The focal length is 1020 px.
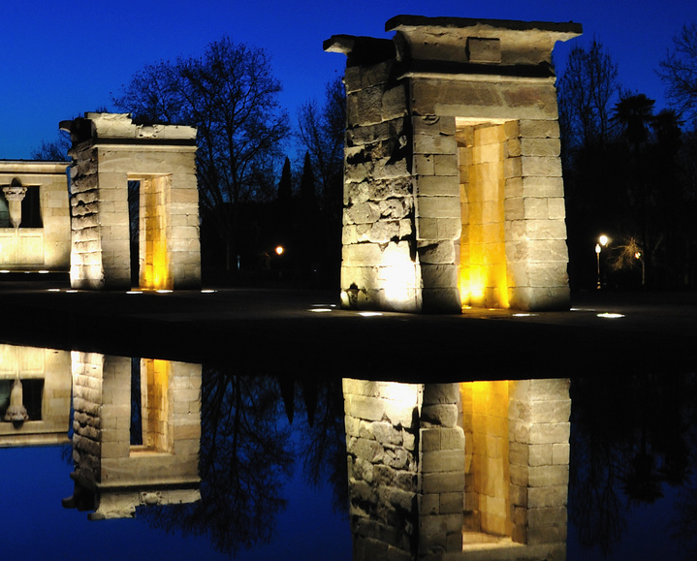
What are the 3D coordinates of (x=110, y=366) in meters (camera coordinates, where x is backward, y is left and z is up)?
(-11.45, 2.71, -0.99)

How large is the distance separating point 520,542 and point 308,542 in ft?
2.92

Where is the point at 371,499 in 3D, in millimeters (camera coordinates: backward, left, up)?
(-5055, -110, -1072)

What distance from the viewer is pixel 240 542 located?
14.4 feet

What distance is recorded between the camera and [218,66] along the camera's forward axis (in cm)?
3956

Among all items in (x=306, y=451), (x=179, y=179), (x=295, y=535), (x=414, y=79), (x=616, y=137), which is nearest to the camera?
(x=295, y=535)

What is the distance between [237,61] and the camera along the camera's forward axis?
39.7m

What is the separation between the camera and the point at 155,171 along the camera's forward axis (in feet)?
85.8

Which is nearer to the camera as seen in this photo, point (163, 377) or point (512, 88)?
point (163, 377)

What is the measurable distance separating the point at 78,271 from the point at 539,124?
49.0 feet

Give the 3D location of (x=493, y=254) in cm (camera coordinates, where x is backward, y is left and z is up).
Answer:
(-1721, -240, 44)

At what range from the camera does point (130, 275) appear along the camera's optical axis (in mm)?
25930

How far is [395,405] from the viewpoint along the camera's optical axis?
25.4 ft

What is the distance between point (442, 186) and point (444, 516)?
1103 centimetres

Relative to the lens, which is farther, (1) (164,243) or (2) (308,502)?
(1) (164,243)

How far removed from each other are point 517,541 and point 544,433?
7.11 feet

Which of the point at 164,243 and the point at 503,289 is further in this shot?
the point at 164,243

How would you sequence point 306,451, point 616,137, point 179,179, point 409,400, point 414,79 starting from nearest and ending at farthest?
point 306,451, point 409,400, point 414,79, point 179,179, point 616,137

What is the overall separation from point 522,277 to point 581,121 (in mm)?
33361

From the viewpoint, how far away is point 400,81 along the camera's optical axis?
15.5 metres

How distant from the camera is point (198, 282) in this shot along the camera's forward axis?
87.4ft

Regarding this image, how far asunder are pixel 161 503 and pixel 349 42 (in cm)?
1252

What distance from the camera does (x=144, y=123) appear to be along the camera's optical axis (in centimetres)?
2582
